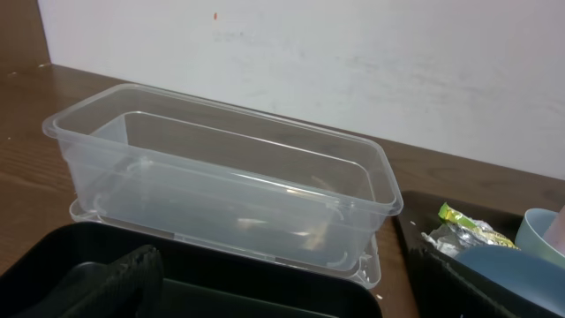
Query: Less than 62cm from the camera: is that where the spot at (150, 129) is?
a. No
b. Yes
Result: b.
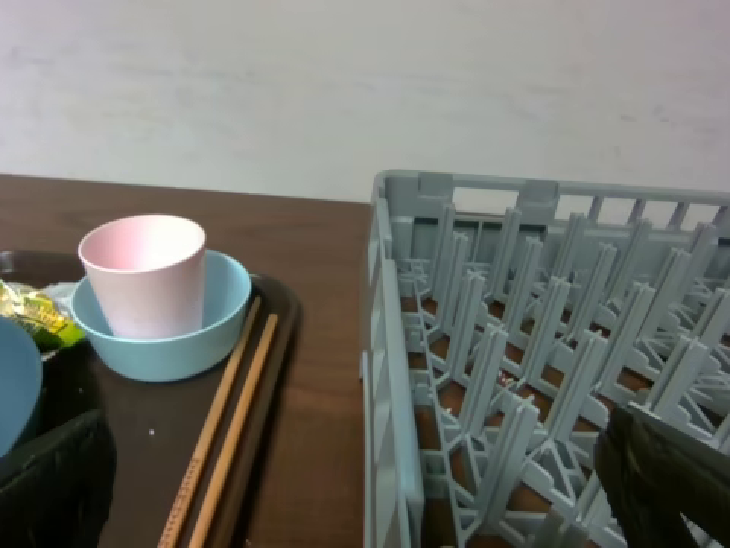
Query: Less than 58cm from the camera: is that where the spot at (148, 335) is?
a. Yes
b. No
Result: a.
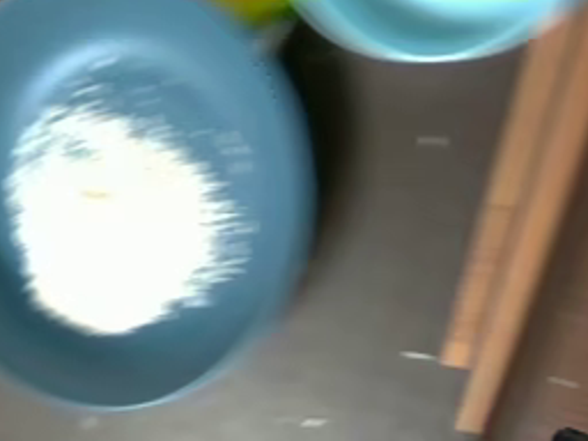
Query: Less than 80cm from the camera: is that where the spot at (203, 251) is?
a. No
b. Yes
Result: b.
